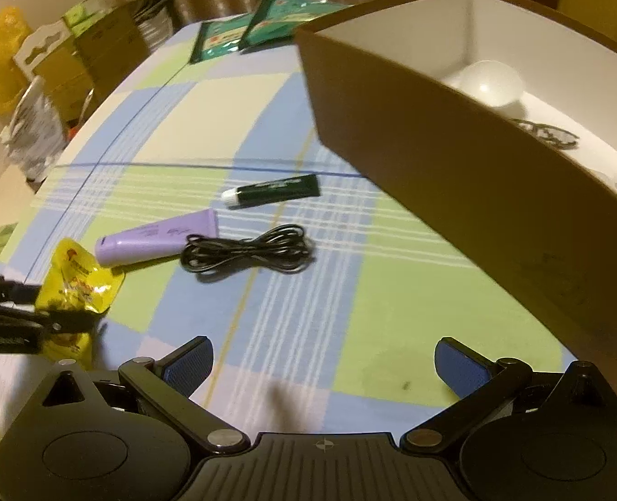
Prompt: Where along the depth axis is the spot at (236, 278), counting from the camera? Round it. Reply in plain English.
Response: Around 25 centimeters.

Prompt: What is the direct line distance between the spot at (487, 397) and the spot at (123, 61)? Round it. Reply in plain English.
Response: Close to 133 centimeters.

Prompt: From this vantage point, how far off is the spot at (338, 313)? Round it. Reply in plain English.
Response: Somewhere near 22 centimeters.

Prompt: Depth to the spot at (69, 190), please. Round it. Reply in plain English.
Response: That's 38 centimeters.

